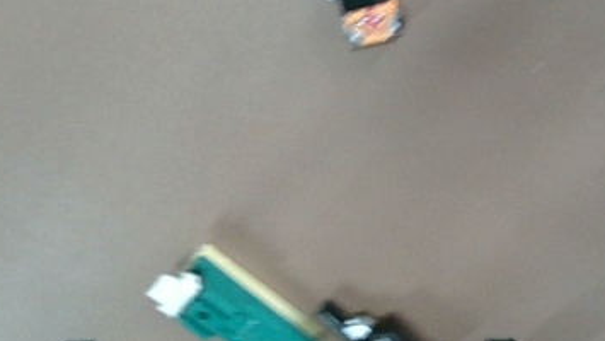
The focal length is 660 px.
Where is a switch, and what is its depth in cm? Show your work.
Pixel: (232, 311)
Edge pixels: (219, 339), (258, 279)
Apparent size = √((258 - 219)² + (339 - 279)²) = 72 px
Real size ≈ 5.4 cm
Distance from the camera = focal length · real size / apparent size = 660 · 5.4 / 72 = 49.5 cm
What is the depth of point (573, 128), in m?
0.456
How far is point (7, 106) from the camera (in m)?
0.506
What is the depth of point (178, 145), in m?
0.498
